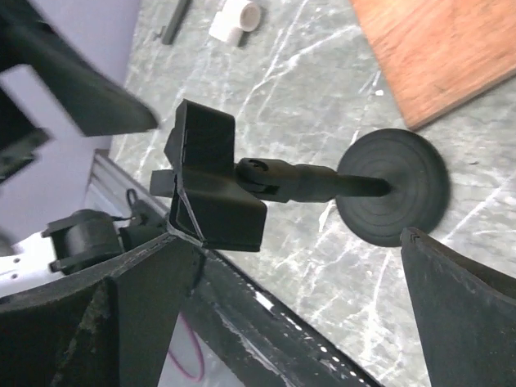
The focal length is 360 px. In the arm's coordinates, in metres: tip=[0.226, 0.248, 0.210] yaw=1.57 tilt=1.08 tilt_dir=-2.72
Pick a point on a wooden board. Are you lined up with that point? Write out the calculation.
Wooden board: at (455, 41)
Where the gripper would land, going straight down: (441, 221)
Gap right in the image ≈ 0.020 m
Gap up in the image ≈ 0.148 m
Image right, in the arm's axes = (cos(yaw), sin(yaw)) = (cos(1.57), sin(1.57)) = (0.001, 1.000)
Image up, in the arm's axes = (-sin(yaw), cos(yaw)) = (-1.000, 0.001)
Move = gap right * image right + gap up * image up = 0.020 * (0.001, 1.000) + 0.148 * (-1.000, 0.001) = (-0.148, 0.020) m
New position = tip + move = (0.226, 0.248) + (-0.148, 0.020) = (0.078, 0.268) m
Distance to move = sqrt((-0.148)^2 + 0.020^2) = 0.149 m
Lined up (within 0.02 m)? 0.149 >= 0.02, so no
